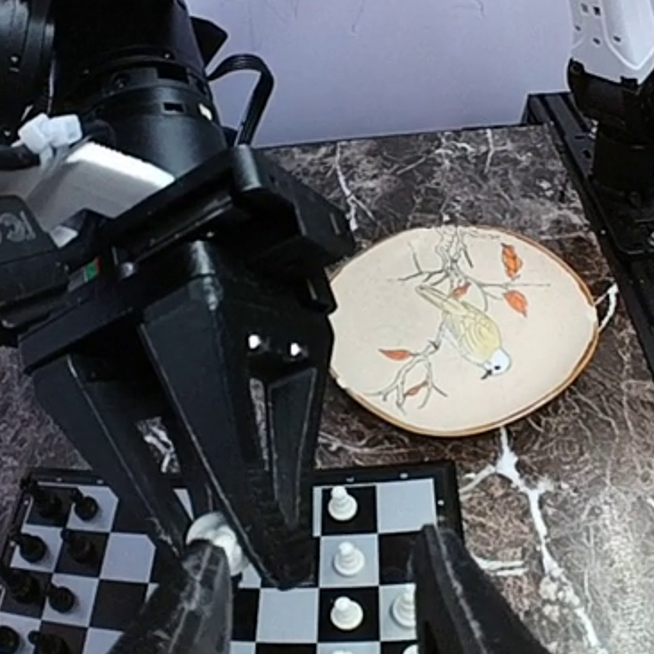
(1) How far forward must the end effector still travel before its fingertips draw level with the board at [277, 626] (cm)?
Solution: 10.4 centimeters.
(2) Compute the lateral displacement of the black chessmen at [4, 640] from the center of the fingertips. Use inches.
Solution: Left by 6.8 inches.
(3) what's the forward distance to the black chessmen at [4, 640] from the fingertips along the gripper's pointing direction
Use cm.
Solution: 8.5 centimeters.
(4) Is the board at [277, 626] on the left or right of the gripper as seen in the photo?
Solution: Left.
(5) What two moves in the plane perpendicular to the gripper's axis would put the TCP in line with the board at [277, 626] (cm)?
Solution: Left by 1.9 centimeters / down by 20.6 centimeters.
